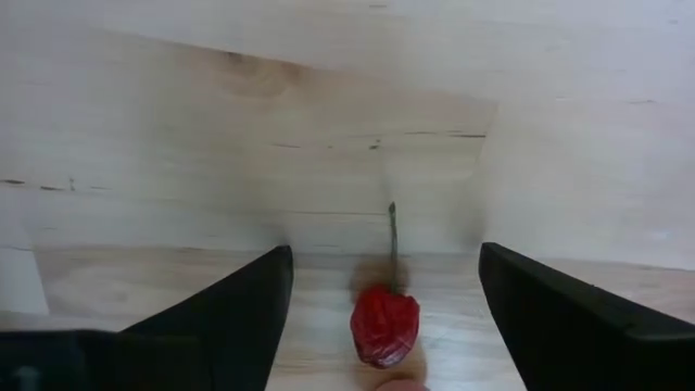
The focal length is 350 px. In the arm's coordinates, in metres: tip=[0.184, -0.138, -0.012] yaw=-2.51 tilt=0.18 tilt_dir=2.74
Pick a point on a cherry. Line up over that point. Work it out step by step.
Cherry: pixel (384, 324)
Going straight down, the gripper lands at: (383, 260)
Gap right in the image ≈ -0.002 m
Gap up in the image ≈ -0.012 m
Image right, in the arm's axes = (cos(yaw), sin(yaw)) = (cos(-2.51), sin(-2.51)) = (-0.807, -0.590)
Image up, in the arm's axes = (-sin(yaw), cos(yaw)) = (0.590, -0.807)
Move = gap right × image right + gap up × image up = -0.002 × (-0.807, -0.590) + (-0.012) × (0.590, -0.807) = (-0.005, 0.011) m
Goal = tip + move = (0.184, -0.138) + (-0.005, 0.011) = (0.179, -0.127) m
Distance to move = √((-0.005)² + 0.011²) = 0.012 m
Lined up before moving (within 0.02 m)? 0.012 < 0.02, so yes
